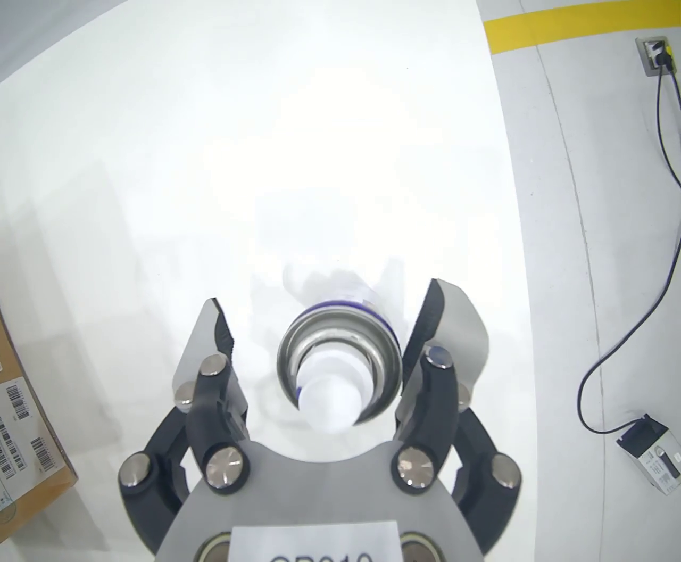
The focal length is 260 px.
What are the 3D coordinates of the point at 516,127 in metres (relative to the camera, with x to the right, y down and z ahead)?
(0.545, -0.436, 0.724)

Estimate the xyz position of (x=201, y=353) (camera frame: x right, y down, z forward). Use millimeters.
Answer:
(-46, 28, 89)

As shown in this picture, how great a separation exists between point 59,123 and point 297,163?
0.654ft

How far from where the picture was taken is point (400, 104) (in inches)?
6.12

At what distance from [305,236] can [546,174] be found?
901 millimetres

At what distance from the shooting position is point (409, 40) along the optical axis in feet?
0.49

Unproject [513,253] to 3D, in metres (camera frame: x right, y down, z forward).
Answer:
(0.114, -0.014, 0.159)

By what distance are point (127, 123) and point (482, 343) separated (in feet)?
0.84

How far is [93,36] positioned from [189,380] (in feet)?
0.89

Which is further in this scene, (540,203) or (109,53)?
(540,203)

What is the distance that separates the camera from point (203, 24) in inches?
6.38

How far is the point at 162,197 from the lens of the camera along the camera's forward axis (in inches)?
7.14

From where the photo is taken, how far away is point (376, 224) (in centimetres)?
16.6

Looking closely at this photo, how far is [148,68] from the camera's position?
0.17 m

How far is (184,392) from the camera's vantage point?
8.0 cm

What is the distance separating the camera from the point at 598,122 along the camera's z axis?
0.69m

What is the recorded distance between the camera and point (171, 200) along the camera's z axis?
0.18 meters

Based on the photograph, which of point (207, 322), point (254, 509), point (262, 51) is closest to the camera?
point (254, 509)

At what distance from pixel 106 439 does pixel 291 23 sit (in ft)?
1.19

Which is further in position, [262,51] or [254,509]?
[262,51]

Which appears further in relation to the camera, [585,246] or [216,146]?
[585,246]

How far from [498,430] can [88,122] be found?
0.38 metres

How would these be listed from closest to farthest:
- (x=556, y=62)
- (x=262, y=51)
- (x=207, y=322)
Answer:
(x=207, y=322) < (x=262, y=51) < (x=556, y=62)
